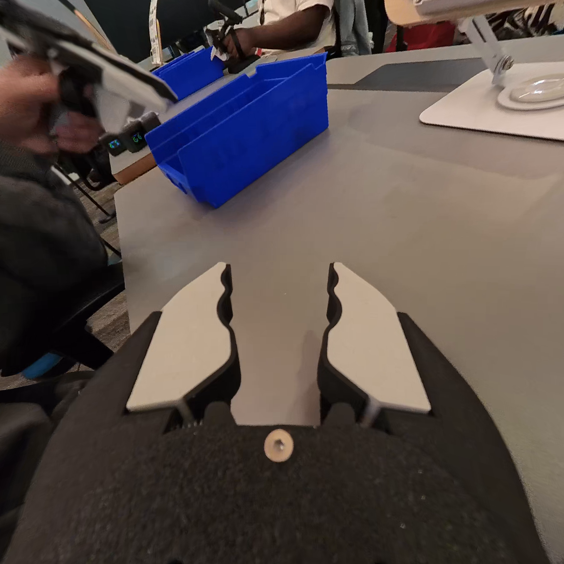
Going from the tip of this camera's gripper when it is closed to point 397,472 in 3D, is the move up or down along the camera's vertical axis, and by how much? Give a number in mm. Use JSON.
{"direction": "down", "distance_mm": 46}

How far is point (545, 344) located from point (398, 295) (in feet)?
0.29

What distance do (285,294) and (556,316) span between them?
19.6cm

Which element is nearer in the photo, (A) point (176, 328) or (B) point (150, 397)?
(B) point (150, 397)

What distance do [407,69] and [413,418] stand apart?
2.209ft

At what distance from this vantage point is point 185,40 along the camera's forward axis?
9.459 feet

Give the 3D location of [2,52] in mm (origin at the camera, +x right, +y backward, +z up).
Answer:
(-2847, -2411, 2342)

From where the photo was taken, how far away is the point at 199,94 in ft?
3.19

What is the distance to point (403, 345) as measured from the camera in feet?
0.25

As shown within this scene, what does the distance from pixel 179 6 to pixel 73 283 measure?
13.026 ft

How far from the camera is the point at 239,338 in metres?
0.23

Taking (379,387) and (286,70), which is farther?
(286,70)

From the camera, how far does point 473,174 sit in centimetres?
25.3

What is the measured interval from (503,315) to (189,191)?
0.41 metres

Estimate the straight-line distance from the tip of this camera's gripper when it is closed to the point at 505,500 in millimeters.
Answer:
119

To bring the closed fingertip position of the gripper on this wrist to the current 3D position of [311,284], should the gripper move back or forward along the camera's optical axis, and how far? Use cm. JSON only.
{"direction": "forward", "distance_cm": 9.3}

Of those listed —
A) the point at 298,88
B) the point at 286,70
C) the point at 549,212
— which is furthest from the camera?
the point at 286,70

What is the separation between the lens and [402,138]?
0.34 meters

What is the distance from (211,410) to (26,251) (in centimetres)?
41.4

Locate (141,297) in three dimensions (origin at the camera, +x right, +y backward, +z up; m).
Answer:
(-0.188, -0.317, -0.021)

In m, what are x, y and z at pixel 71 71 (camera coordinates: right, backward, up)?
(-0.199, -0.224, 0.199)

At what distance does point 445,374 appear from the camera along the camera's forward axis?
0.07 meters

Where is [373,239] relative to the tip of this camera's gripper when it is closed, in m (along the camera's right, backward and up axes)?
(0.096, -0.102, 0.034)

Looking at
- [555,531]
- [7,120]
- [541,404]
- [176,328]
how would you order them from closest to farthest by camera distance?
1. [176,328]
2. [555,531]
3. [541,404]
4. [7,120]

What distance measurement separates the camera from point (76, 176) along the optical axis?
2098 mm

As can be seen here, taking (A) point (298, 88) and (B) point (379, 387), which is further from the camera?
(A) point (298, 88)

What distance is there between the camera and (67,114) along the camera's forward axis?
0.26 meters
